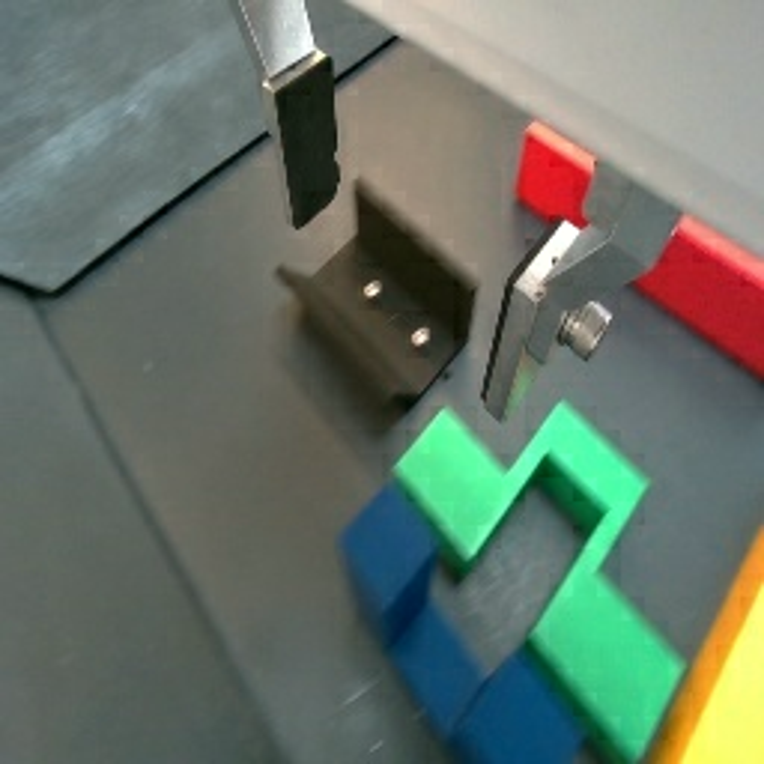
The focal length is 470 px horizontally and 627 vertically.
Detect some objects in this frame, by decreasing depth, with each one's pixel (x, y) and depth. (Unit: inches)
- black metal bracket: [392, 302], 14.3 in
- red block: [708, 282], 12.7 in
- green block: [601, 655], 9.2 in
- blue block: [434, 661], 9.1 in
- blue block: [389, 553], 7.4 in
- blue block: [514, 717], 6.4 in

